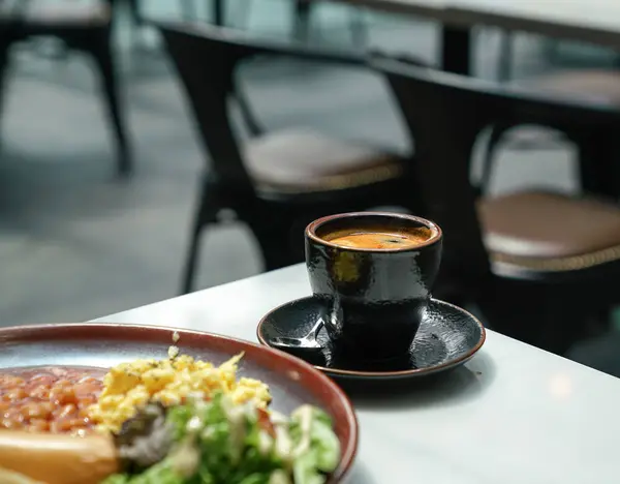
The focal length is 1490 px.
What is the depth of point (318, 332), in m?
0.946
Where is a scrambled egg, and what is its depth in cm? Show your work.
Pixel: (169, 386)
Edge pixels: (89, 409), (265, 384)
Span in pixels = sqrt((265 - 89)^2 + (409 - 384)^2) = 178 px
Physical span ≈ 10.0 cm
Distance = focal length * physical span / span in pixels = 1490 * 10.0 / 178 = 83.7 cm
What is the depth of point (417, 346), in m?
0.930
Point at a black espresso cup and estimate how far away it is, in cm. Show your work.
Pixel: (373, 278)
Edge pixels: (371, 212), (374, 359)
Span in pixels = sqrt((374 - 371)^2 + (359 - 212)^2) = 147 px
Physical span ≈ 8.9 cm
Distance = focal length * physical span / span in pixels = 1490 * 8.9 / 147 = 90.2 cm
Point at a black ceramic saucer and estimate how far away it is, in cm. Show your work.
Pixel: (422, 357)
Edge pixels: (256, 334), (482, 344)
Span in pixels = sqrt((482 - 256)^2 + (344 - 334)^2) = 226 px
Physical span ≈ 14.1 cm
Distance = focal length * physical span / span in pixels = 1490 * 14.1 / 226 = 93.0 cm
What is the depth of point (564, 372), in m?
0.925
